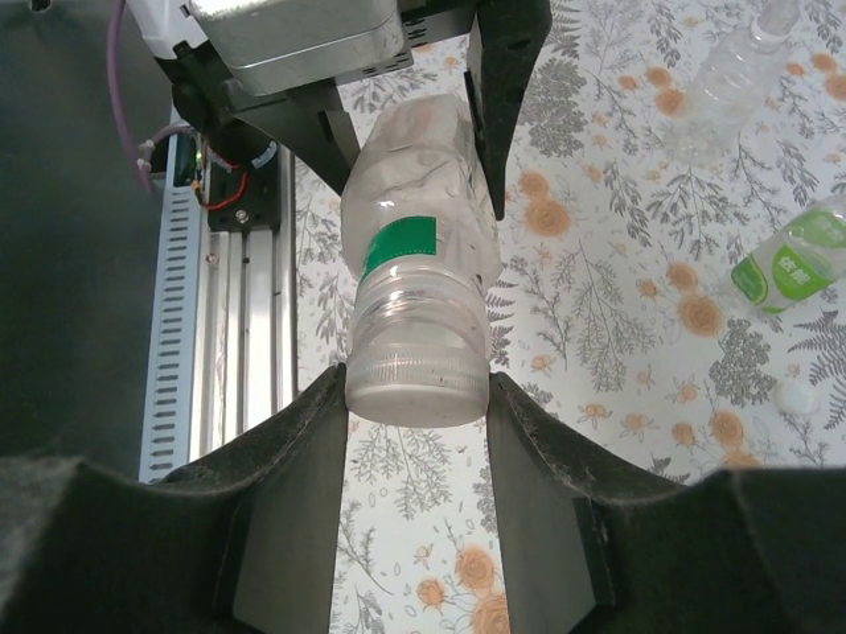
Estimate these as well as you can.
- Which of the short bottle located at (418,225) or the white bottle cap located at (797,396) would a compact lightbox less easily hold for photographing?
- The short bottle.
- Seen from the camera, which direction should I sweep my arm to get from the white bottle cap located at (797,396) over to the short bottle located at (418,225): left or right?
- Left.
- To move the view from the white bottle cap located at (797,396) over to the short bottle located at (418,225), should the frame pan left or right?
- Left.
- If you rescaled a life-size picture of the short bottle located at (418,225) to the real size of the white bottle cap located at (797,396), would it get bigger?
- No.
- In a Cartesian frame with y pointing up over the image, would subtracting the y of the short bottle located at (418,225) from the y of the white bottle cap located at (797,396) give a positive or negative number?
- Negative.
